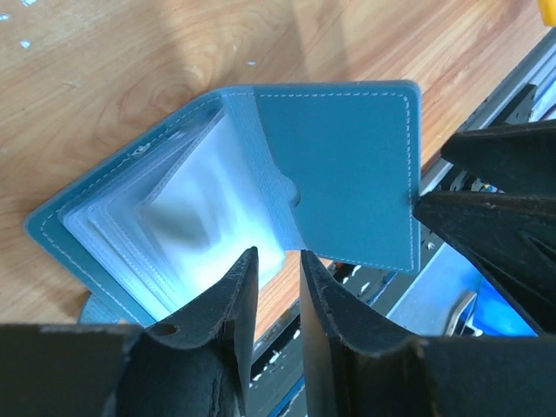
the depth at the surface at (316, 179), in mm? ~159 millimetres
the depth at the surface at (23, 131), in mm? ~112 millimetres
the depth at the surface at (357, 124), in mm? ~131 millimetres
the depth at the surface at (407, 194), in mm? ~142 millimetres
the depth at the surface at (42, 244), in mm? ~125 millimetres
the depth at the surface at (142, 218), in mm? ~132 millimetres
